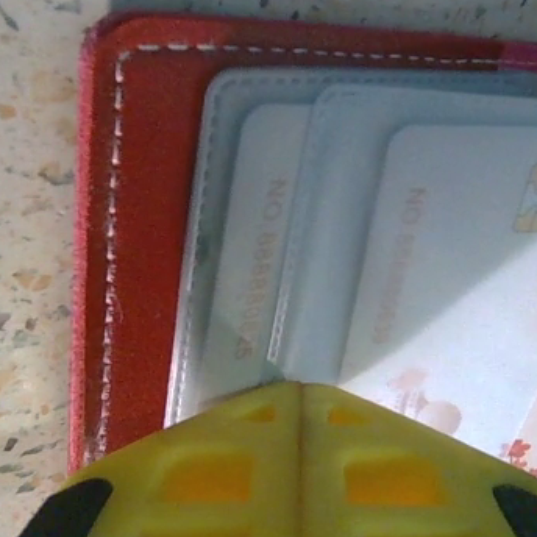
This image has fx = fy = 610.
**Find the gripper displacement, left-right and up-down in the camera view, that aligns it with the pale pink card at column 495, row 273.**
2.9 cm right and 2.0 cm up.

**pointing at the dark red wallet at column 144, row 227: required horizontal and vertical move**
1.8 cm left and 3.8 cm up.

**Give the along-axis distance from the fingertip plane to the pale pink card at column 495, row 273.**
1.0 cm.

